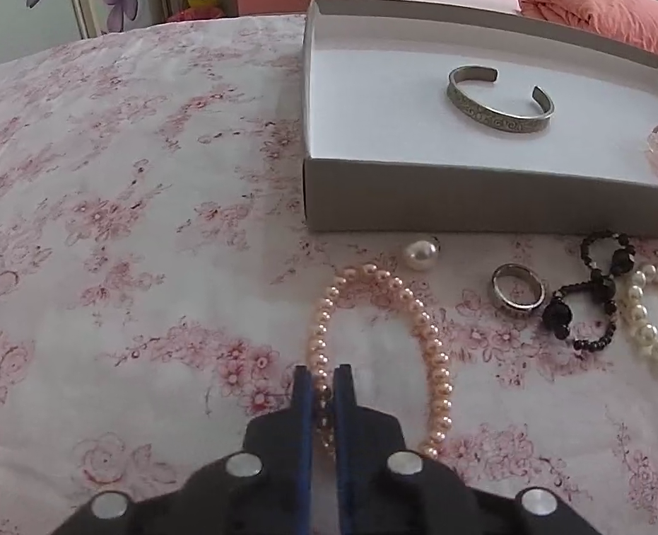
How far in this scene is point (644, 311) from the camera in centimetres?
14.1

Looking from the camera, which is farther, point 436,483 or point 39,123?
point 39,123

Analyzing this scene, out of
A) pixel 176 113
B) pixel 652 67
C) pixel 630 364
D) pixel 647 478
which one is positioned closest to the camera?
pixel 647 478

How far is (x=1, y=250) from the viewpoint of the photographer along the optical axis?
16.4 cm

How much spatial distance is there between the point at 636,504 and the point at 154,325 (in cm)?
17.7

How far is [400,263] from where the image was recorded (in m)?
0.161

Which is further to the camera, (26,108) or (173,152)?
(26,108)

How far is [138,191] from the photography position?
0.187 m

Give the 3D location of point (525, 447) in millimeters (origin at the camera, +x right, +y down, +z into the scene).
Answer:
(61, 55, 116)

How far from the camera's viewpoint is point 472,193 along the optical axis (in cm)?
15.1

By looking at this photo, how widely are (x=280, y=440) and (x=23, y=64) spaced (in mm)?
453

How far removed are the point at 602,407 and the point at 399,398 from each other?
0.073 metres

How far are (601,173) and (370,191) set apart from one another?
14.7cm

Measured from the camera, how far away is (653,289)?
0.506ft

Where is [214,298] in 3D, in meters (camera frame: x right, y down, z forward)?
(-0.041, 0.011, 0.150)

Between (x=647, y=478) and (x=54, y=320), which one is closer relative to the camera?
(x=647, y=478)

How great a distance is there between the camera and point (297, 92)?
0.243m

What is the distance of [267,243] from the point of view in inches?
6.55

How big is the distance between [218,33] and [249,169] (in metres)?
0.199

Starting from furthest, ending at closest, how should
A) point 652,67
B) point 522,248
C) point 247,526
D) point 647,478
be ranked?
point 652,67
point 522,248
point 647,478
point 247,526

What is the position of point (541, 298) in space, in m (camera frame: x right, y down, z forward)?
(0.079, 0.011, 0.147)

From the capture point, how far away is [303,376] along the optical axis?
0.385 ft

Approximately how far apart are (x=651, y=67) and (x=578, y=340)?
334 millimetres
